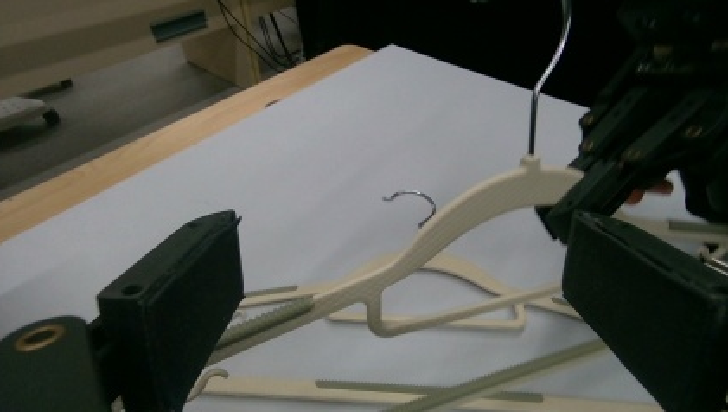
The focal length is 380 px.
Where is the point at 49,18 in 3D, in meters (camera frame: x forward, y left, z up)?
(1.075, 0.916, 0.547)

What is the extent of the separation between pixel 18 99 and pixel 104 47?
0.586 m

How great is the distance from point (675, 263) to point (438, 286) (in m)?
0.245

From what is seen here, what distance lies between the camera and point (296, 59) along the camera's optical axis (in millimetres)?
1867

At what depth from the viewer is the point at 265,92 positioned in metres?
0.569

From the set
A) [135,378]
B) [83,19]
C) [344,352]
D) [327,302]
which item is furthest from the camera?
[83,19]

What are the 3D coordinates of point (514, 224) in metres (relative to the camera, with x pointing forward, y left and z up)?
(0.359, -0.144, -0.017)

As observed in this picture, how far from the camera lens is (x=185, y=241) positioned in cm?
7.9

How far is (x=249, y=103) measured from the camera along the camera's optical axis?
546mm

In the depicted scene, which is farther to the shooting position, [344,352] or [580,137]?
[580,137]

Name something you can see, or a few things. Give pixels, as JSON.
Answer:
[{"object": "raised hanger", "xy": [479, 206]}]

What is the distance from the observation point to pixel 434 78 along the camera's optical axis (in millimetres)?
575

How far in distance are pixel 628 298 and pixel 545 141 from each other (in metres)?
0.431

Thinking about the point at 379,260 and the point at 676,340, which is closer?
the point at 676,340

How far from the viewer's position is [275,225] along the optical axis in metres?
0.353

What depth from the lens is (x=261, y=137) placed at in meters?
0.454

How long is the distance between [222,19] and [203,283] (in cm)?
166.3

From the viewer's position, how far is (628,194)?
0.570 feet
